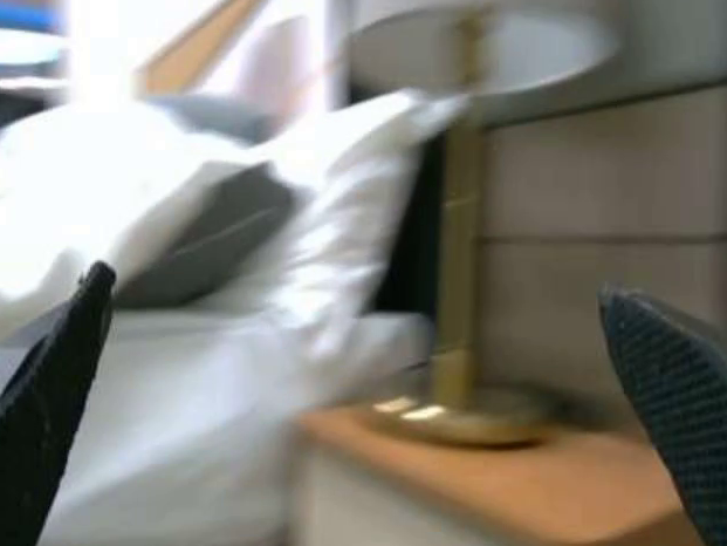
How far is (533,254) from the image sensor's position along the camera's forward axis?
2.694 ft

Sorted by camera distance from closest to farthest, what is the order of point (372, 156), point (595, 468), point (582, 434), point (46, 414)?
1. point (46, 414)
2. point (595, 468)
3. point (582, 434)
4. point (372, 156)

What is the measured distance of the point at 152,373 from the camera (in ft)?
2.070

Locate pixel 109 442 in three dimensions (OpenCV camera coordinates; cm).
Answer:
(-27.5, 13.7, 59.0)

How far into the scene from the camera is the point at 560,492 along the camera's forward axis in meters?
0.519

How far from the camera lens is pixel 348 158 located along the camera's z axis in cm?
86.3

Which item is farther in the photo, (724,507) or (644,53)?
(644,53)

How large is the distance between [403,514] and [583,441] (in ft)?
0.841

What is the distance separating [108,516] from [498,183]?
2.044 feet

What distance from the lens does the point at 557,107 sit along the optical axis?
2.596 ft

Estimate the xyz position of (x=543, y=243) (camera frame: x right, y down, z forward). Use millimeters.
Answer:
(246, -29, 809)

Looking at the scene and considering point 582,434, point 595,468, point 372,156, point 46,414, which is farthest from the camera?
point 372,156

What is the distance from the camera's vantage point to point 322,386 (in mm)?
738

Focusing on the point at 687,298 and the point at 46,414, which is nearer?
the point at 46,414

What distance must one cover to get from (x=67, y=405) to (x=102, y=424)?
555mm

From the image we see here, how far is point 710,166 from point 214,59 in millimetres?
1257

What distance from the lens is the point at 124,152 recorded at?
682mm

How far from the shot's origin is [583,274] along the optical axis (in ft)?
2.501

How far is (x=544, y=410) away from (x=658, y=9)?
36.9cm

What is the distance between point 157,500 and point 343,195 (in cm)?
41.6

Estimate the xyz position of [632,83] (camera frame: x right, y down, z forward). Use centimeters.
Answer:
(31.9, -16.8, 71.4)

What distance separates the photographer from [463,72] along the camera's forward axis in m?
0.686

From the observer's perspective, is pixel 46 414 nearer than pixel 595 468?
Yes
